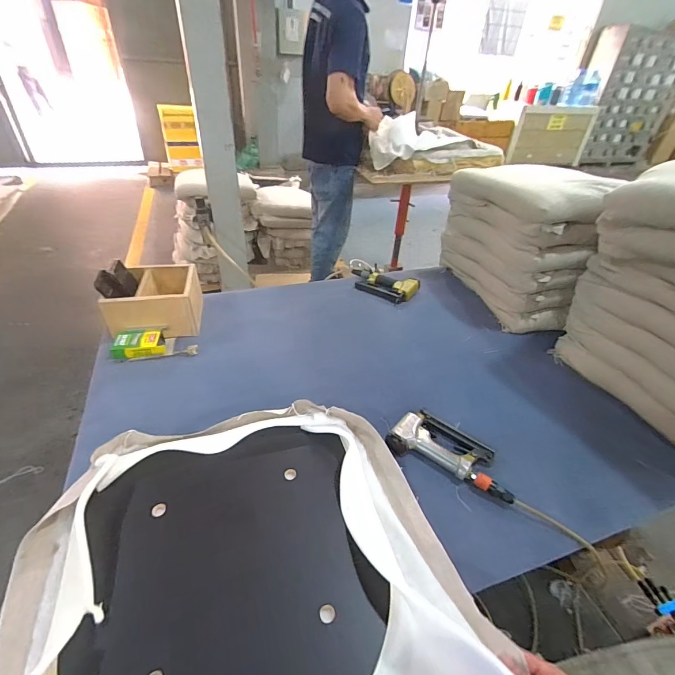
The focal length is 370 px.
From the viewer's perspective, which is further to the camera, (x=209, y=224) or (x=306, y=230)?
(x=306, y=230)

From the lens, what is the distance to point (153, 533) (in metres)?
0.576

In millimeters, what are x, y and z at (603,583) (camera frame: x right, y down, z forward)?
(905, 837, 1249)

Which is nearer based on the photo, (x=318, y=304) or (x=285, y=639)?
(x=285, y=639)

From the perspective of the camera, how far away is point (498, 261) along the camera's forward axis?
114.1cm

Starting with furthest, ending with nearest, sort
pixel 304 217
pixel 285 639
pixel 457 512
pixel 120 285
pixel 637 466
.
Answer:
pixel 304 217, pixel 120 285, pixel 637 466, pixel 457 512, pixel 285 639

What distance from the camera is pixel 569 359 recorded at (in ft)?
3.357

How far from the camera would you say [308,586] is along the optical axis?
1.748 ft

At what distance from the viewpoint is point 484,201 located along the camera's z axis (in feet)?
3.736

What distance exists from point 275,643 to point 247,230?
2.249 meters

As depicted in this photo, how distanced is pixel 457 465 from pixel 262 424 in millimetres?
397

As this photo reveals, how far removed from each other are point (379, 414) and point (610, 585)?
1.115m

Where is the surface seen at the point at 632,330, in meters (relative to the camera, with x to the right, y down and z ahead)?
(0.705, -0.017, 0.880)

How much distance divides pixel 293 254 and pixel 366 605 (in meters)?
2.232

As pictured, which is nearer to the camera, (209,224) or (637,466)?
(637,466)

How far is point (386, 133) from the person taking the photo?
1576 mm

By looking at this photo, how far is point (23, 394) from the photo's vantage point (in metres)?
1.745

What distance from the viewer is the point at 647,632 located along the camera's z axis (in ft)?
3.792

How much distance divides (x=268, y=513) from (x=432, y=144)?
147.8 centimetres

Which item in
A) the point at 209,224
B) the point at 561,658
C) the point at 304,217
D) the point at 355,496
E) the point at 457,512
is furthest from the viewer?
the point at 304,217

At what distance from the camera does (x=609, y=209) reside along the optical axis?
0.757m

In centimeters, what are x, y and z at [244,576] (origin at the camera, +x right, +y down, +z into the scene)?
(-13.8, 35.4, 54.5)

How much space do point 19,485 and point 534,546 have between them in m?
1.835
